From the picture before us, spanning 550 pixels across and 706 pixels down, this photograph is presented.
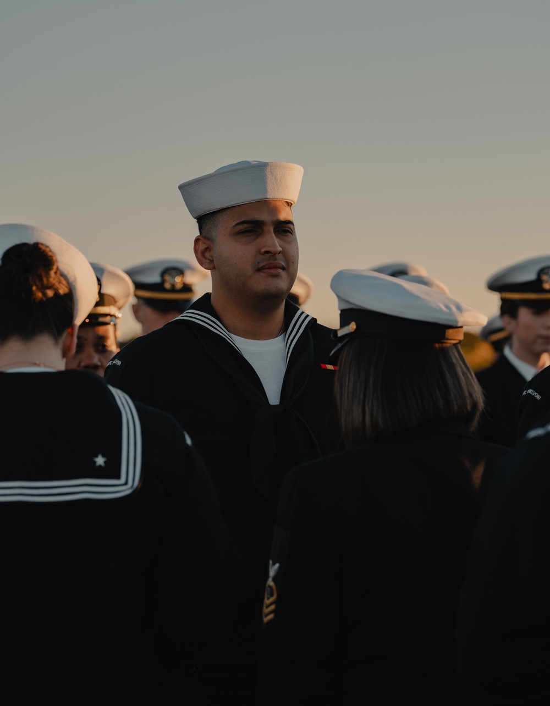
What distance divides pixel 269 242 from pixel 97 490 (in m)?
1.73

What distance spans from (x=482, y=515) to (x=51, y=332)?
112 cm

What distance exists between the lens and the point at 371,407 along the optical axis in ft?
7.07

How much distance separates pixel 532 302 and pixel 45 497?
14.1 feet

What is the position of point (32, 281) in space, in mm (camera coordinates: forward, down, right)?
(2094, -176, -599)

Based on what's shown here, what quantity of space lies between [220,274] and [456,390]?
1.59 m

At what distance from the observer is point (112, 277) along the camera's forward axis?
17.0 ft

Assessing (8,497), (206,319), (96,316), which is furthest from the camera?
(96,316)

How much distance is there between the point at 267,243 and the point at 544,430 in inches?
79.6

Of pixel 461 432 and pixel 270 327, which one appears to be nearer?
pixel 461 432

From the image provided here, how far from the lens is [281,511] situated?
2.13 metres

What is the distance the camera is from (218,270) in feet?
11.7

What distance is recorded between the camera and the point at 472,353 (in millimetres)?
11320

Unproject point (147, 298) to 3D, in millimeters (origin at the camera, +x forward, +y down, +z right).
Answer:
(6352, -409, -956)

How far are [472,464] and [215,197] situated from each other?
187cm

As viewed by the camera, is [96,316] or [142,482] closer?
[142,482]

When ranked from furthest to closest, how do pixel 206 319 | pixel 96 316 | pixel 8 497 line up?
pixel 96 316
pixel 206 319
pixel 8 497

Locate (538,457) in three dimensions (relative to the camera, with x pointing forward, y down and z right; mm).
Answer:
(1578, 194, 490)

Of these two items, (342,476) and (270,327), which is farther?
(270,327)

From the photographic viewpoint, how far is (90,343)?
16.5 feet

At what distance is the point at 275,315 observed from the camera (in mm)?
3580

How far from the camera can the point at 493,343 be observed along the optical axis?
391 inches

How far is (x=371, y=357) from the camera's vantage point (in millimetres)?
2219
